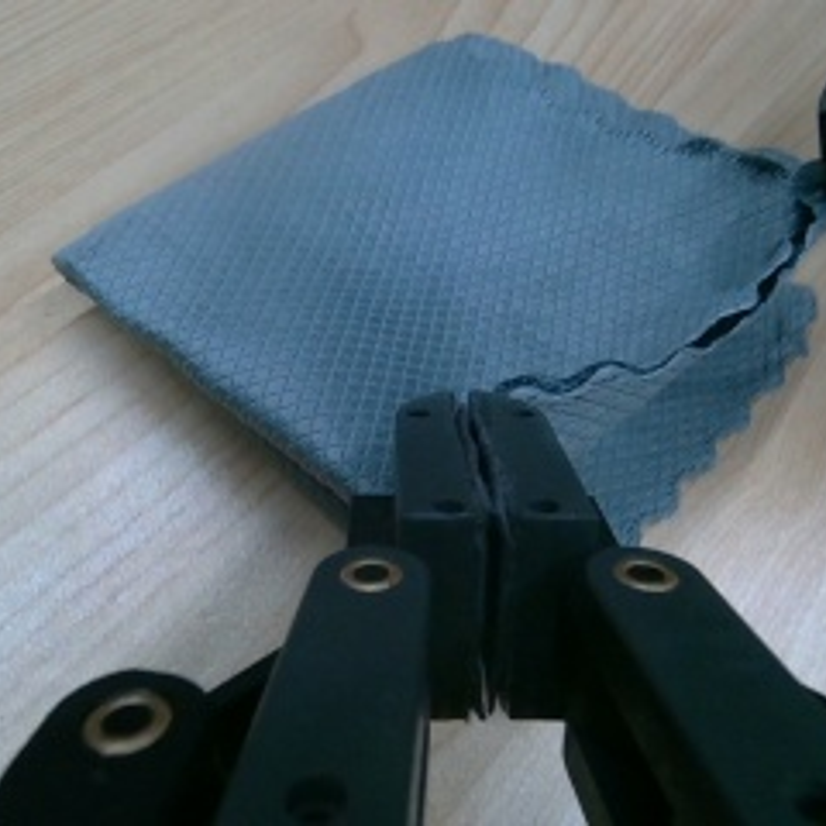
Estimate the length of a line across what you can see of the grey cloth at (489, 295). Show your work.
Real size ≈ 13.2 cm
Endpoints: (190, 176), (752, 401)
Size in pixels = √((752 - 190)² + (401 - 176)²) = 605 px
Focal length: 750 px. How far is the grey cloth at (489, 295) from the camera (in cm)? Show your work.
Distance = focal length · real size / size in pixels = 750 · 13.2 / 605 = 16.4 cm
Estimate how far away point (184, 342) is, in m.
0.132
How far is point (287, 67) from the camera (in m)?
0.199
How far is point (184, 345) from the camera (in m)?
0.132
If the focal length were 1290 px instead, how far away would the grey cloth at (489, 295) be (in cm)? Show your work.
Distance = focal length · real size / size in pixels = 1290 · 13.2 / 605 = 28.1 cm
